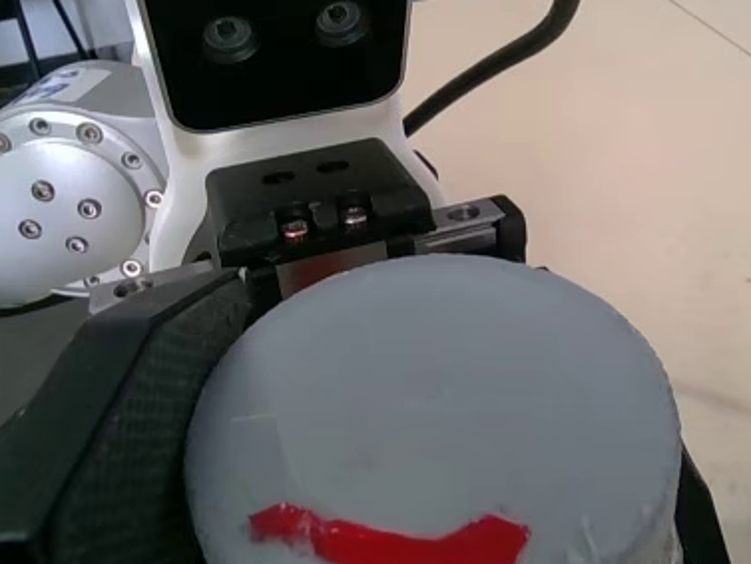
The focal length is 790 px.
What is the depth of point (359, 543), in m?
0.065
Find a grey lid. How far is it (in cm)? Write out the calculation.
Position in the image: (431, 393)
Endpoints: (186, 475), (676, 475)
Size in pixels = 676 - 186 = 490 px
Real size ~ 4.5 cm
Distance from the camera = focal length * real size / size in pixels = 790 * 4.5 / 490 = 7.3 cm
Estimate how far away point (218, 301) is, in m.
0.086
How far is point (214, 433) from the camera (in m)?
0.076
